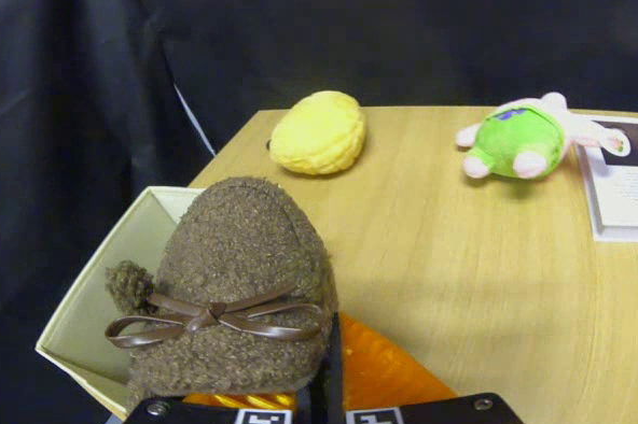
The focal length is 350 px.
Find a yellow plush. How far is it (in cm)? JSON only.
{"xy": [318, 133], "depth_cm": 54.1}
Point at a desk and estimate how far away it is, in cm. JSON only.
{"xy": [538, 305], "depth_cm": 30.8}
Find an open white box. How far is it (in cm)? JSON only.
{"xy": [95, 305], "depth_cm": 28.6}
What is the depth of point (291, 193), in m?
0.586
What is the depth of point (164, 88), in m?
1.004
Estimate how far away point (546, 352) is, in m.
0.259
